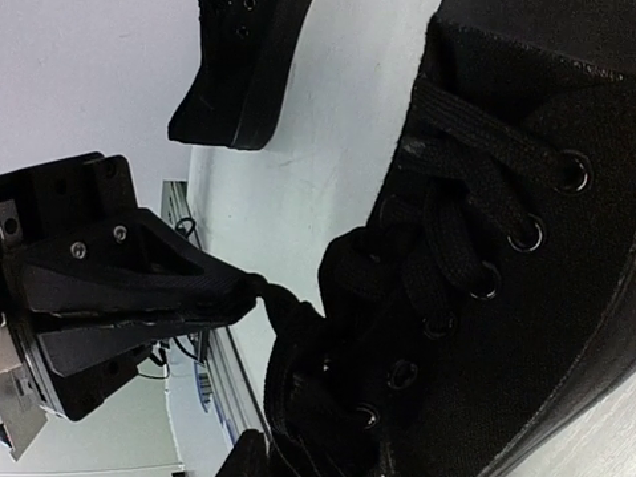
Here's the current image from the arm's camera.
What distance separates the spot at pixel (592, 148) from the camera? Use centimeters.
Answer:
7.2
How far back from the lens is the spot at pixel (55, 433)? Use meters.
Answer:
1.435
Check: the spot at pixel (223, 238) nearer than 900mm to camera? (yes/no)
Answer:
yes
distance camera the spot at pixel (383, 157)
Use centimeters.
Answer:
20.6
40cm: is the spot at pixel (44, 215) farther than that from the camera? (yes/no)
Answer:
no
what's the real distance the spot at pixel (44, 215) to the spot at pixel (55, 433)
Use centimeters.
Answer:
172.6
